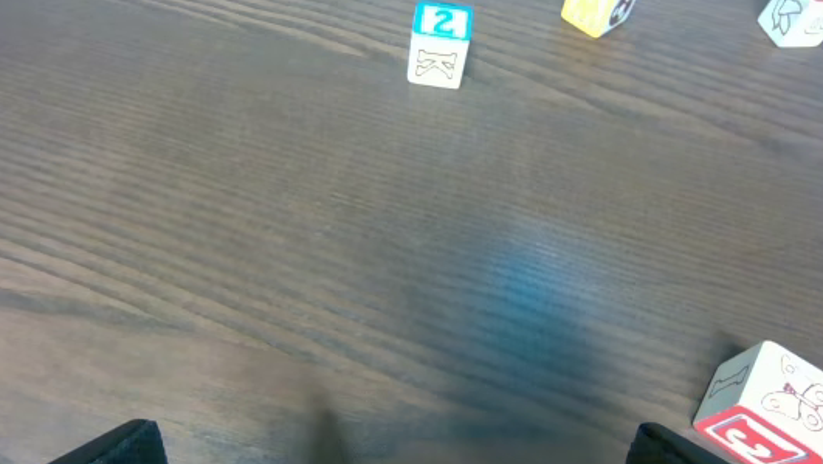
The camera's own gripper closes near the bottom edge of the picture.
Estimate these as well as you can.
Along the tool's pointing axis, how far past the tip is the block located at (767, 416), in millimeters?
55 mm
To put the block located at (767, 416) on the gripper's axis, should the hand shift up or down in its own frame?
Down
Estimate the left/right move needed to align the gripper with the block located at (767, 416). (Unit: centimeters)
Right: 12.3 cm
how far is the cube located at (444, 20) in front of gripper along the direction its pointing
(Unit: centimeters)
21.5 cm
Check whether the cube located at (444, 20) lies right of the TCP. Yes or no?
Yes
